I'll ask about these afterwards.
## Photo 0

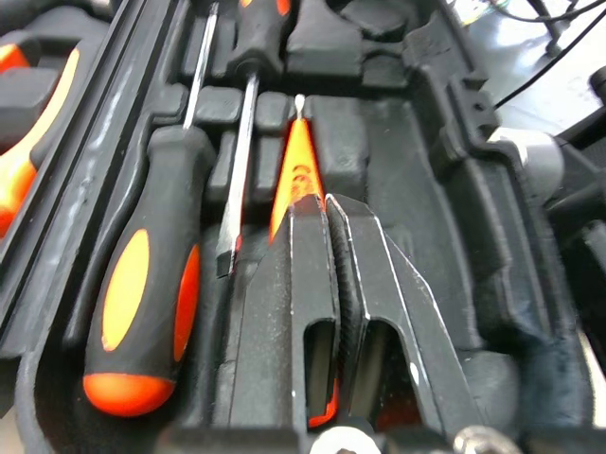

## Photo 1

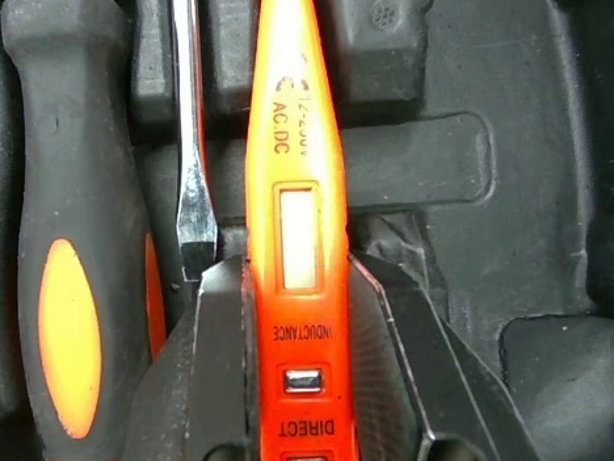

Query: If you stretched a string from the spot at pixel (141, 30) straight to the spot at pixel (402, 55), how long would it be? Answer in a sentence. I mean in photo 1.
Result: The spot at pixel (402, 55) lies at a distance from the spot at pixel (141, 30) of about 2 inches.
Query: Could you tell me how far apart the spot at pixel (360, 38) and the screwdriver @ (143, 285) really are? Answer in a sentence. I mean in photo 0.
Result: Taking depth into account, the spot at pixel (360, 38) and the screwdriver @ (143, 285) are 6 inches apart.
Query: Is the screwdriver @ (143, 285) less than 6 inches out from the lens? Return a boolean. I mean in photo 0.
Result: true
